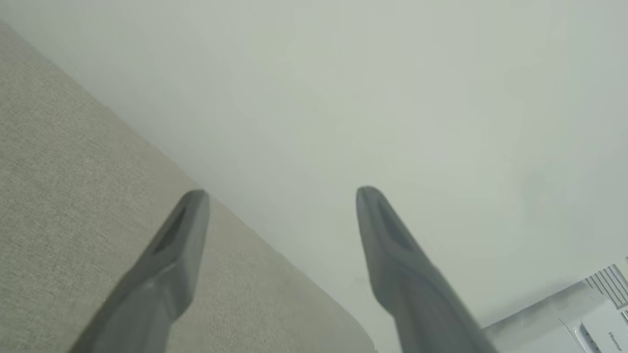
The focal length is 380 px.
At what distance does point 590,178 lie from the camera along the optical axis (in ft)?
3.106

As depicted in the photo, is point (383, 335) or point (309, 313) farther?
point (383, 335)

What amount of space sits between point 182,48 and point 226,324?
0.411 m

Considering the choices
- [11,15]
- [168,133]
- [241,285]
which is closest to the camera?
[241,285]

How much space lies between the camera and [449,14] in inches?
24.75

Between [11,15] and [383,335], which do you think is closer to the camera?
[11,15]

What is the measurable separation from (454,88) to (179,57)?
496 mm

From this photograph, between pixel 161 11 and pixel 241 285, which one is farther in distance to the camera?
pixel 161 11

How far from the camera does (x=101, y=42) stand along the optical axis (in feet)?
1.722

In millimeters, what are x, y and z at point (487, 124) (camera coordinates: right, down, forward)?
(355, -107, 778)

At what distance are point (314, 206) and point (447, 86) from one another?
351 mm

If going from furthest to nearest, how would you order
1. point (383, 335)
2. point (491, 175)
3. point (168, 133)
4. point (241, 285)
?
point (383, 335) → point (491, 175) → point (168, 133) → point (241, 285)

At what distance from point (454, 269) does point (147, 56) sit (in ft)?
2.975

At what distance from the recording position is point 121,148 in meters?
0.379

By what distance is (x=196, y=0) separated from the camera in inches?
20.65

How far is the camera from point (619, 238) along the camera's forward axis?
1129mm

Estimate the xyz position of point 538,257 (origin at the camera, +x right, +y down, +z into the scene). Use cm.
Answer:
(64.6, 23.5, 109.1)

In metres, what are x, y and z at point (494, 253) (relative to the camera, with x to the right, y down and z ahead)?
(0.492, 0.209, 1.033)

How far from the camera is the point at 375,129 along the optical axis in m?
0.719

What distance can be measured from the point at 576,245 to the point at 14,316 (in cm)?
130.4

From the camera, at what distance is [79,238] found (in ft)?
0.849

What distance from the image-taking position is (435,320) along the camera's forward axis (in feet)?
0.226

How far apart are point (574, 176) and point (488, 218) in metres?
0.231
